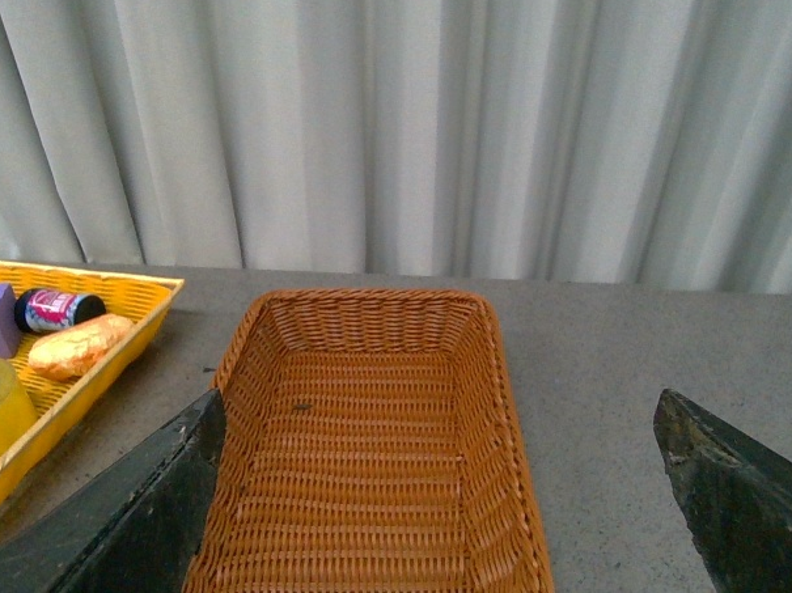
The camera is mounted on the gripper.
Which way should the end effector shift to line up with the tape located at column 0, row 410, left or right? Left
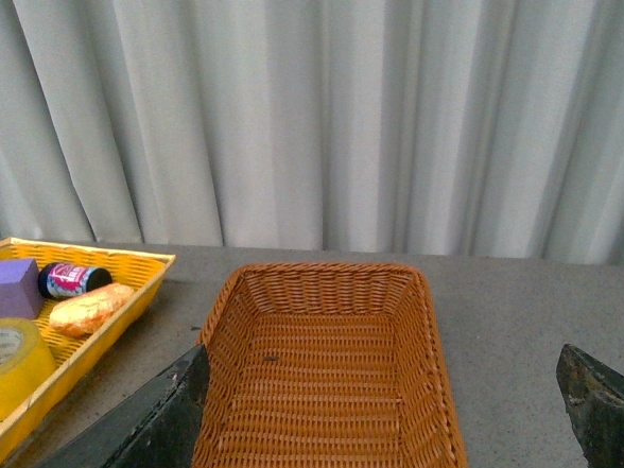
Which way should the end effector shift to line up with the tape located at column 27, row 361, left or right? Left
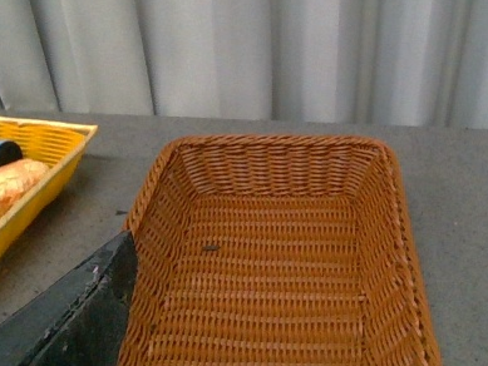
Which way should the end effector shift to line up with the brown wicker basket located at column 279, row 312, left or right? Left
